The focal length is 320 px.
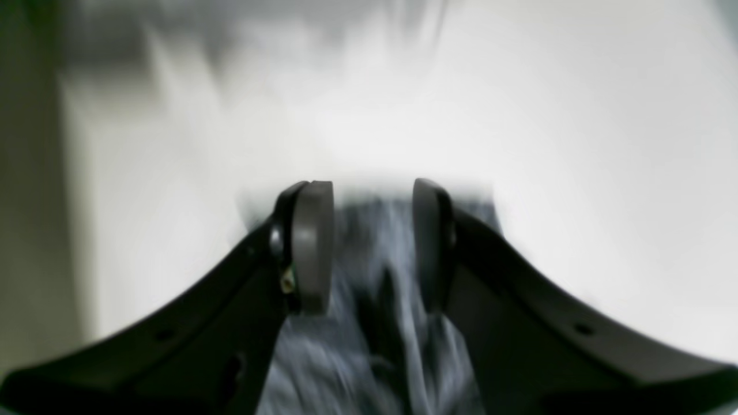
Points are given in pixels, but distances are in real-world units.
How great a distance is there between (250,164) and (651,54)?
0.344 metres

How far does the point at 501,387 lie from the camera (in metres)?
0.068

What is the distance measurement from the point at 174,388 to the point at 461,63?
29.1 cm

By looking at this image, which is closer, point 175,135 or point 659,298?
point 659,298

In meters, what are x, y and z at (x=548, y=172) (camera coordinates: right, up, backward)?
(0.137, 0.027, -0.243)

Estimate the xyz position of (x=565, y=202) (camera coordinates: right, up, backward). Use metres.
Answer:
(0.146, 0.004, -0.236)

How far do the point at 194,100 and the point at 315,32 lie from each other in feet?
0.405

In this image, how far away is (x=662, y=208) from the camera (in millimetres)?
228

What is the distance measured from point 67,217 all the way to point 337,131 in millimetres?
238

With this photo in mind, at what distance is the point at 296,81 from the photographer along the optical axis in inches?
11.00

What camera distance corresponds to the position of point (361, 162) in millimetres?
259

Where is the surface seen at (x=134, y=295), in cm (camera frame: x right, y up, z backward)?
(-18.4, -6.9, -24.5)

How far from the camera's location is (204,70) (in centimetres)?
28.0

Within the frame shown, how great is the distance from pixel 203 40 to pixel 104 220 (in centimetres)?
17.9

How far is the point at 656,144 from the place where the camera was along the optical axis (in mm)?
241

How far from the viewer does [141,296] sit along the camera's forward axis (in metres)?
0.244

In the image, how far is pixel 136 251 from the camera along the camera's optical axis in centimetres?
25.2

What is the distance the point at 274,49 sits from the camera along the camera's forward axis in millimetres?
286

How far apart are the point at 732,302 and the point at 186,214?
0.395m
